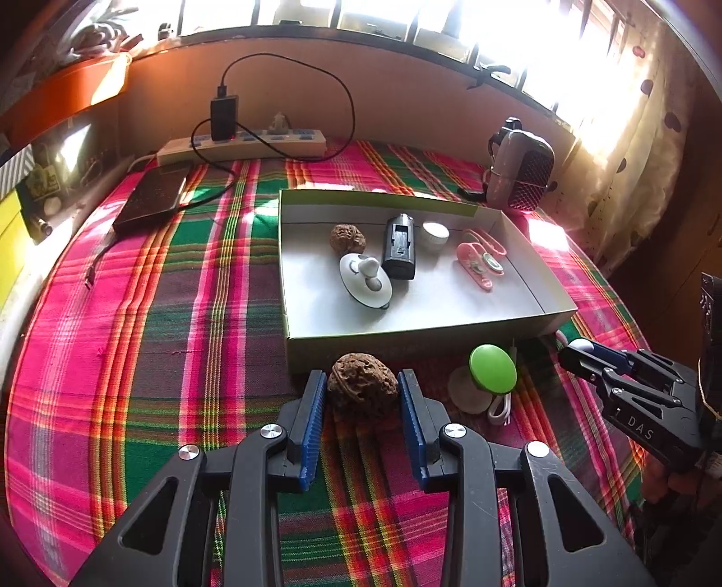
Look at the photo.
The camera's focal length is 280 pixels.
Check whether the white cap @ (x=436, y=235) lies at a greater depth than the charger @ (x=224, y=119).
no
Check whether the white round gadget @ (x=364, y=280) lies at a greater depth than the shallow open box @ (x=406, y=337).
yes
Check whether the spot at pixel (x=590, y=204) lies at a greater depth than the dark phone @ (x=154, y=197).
yes
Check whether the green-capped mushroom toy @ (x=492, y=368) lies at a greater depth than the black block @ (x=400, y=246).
no
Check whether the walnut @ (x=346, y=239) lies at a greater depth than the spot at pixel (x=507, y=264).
no
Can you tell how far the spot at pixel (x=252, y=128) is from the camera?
40 cm
